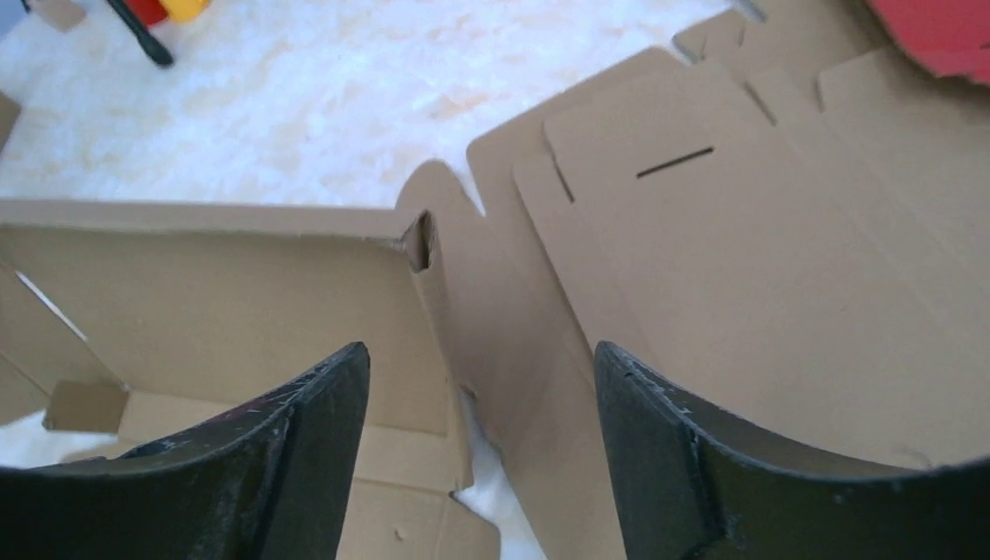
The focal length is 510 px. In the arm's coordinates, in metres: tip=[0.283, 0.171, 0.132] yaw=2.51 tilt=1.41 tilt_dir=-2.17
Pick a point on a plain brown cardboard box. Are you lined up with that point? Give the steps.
Plain brown cardboard box: pixel (211, 294)
Going straight down, the gripper lands at: (529, 445)
Offset right in the image ≈ -0.122 m
Offset up in the image ≈ 0.045 m
Image right, in the arm's axes = (cos(yaw), sin(yaw)) = (cos(2.51), sin(2.51)) = (-0.807, 0.590)
Image up, in the arm's axes = (-sin(yaw), cos(yaw)) = (-0.590, -0.807)
Move = offset right × image right + offset up × image up = -0.122 × (-0.807, 0.590) + 0.045 × (-0.590, -0.807) = (0.072, -0.108) m
New position = tip + move = (0.283, 0.171) + (0.072, -0.108) = (0.355, 0.063) m
Distance to move = √(0.072² + (-0.108)²) = 0.130 m
Lined up (within 0.02 m)? 0.130 ≥ 0.02, so no
